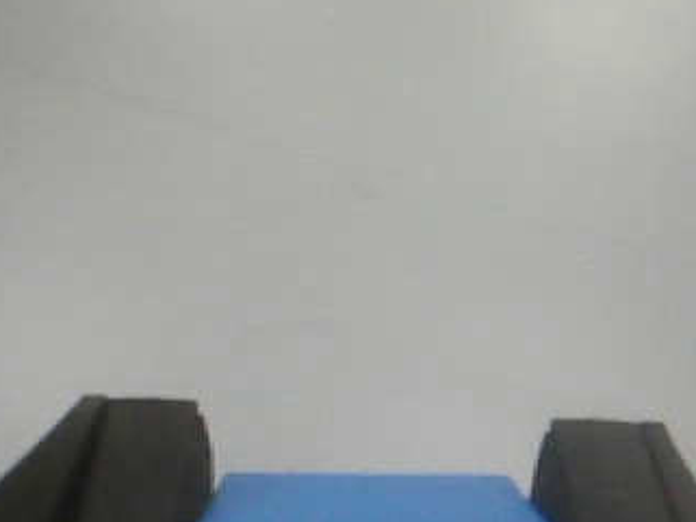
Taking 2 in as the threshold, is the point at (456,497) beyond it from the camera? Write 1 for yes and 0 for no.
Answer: 1
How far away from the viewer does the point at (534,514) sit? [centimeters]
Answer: Approx. 10.6 cm
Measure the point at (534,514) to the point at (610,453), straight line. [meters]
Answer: Approx. 0.010 m
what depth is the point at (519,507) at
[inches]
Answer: Approx. 4.3 in
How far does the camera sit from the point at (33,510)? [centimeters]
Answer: Approx. 9.1 cm
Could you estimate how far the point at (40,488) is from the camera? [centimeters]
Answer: Approx. 9.4 cm
